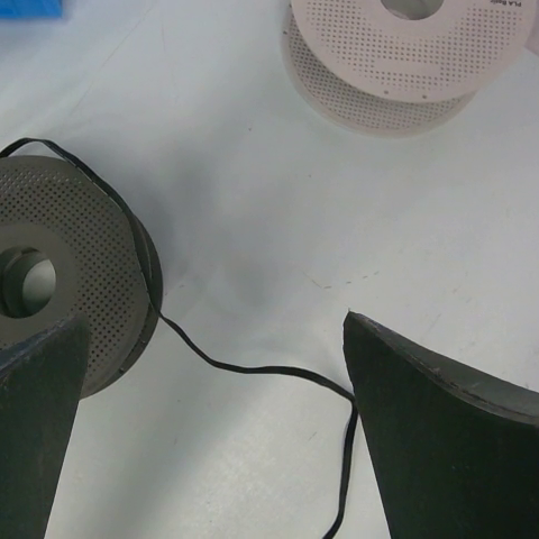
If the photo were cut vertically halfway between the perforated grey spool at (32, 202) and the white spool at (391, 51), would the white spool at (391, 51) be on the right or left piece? right
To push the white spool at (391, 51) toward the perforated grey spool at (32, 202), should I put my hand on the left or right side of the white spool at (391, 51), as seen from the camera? right
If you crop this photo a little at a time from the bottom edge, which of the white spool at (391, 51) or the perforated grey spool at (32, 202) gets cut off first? the perforated grey spool
